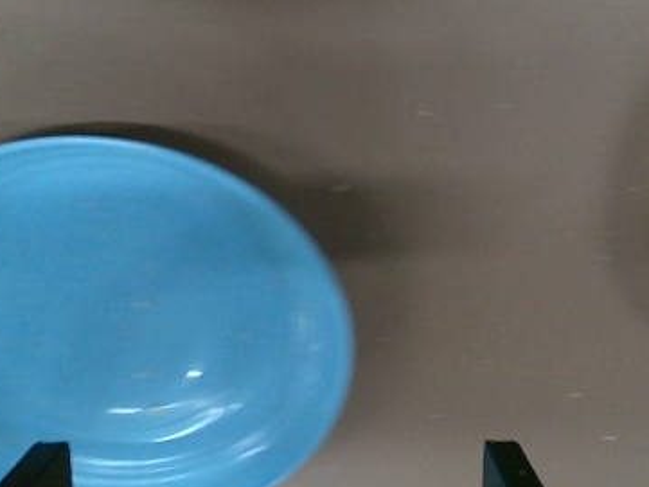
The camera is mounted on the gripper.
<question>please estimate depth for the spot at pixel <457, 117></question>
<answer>Approx. 28cm.</answer>
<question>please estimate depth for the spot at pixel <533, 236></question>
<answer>Approx. 31cm.</answer>
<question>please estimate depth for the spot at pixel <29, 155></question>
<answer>Approx. 25cm.</answer>
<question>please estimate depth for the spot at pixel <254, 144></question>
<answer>Approx. 27cm.</answer>
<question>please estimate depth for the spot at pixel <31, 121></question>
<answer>Approx. 26cm.</answer>
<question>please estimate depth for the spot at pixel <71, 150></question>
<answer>Approx. 25cm.</answer>
